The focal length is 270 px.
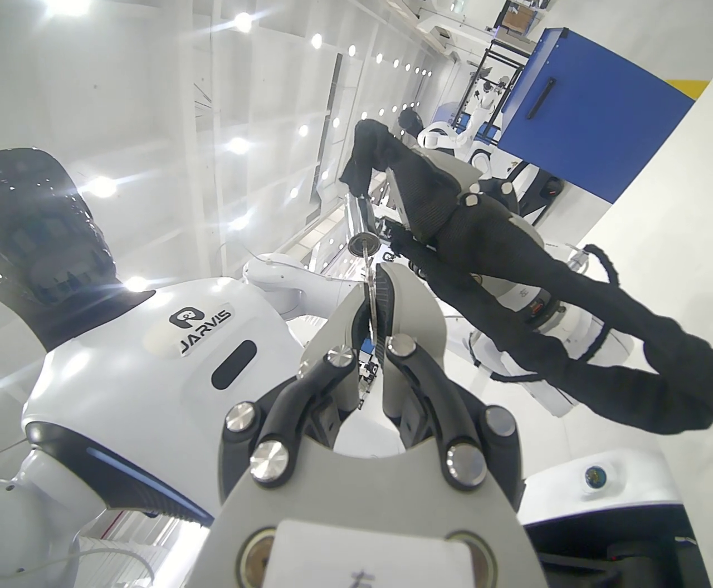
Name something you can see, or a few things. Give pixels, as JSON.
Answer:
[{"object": "lock", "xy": [360, 219]}, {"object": "key", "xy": [369, 266]}]

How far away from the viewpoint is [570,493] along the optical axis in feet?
1.942

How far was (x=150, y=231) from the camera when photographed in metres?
3.123

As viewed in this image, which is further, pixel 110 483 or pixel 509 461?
pixel 110 483

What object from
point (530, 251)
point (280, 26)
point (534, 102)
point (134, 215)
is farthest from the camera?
point (280, 26)

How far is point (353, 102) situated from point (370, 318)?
6211 millimetres

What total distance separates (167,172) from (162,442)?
12.363 ft

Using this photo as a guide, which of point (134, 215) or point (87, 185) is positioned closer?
point (87, 185)

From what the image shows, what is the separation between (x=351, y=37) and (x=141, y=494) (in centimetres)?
609.2

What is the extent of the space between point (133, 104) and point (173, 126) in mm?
435

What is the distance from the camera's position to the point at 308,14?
357.5 centimetres

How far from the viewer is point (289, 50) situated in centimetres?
359.8

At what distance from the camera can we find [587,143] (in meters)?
1.163

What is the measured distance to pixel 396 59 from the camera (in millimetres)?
5700

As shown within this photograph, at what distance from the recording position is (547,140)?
48.48 inches

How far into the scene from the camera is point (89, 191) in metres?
2.428

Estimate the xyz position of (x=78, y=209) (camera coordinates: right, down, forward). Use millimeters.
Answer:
(-409, -103, 346)

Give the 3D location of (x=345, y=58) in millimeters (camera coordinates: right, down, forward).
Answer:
(-357, -3909, 4548)
